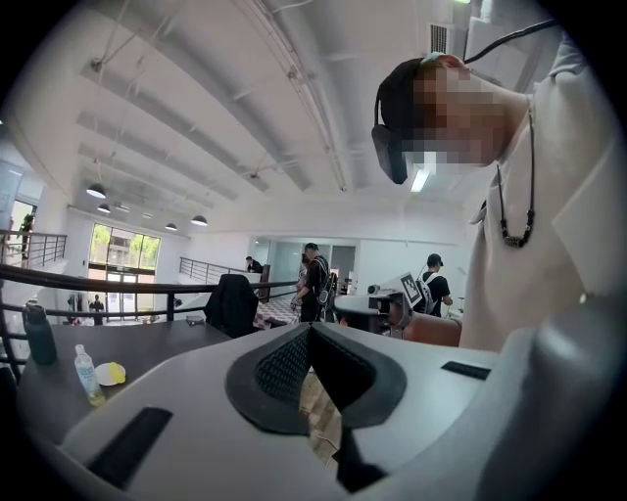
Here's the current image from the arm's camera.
point (404,278) camera range: 28 centimeters.
further back: point (275,364) or point (326,330): Point (326,330).
point (404,278)–point (302,343) distance: 27 centimeters.
measured depth of point (419,320): 26 centimeters.
Euclidean point (293,340)–point (275,364): 2 centimeters.
point (293,340) depth value: 8 centimeters.
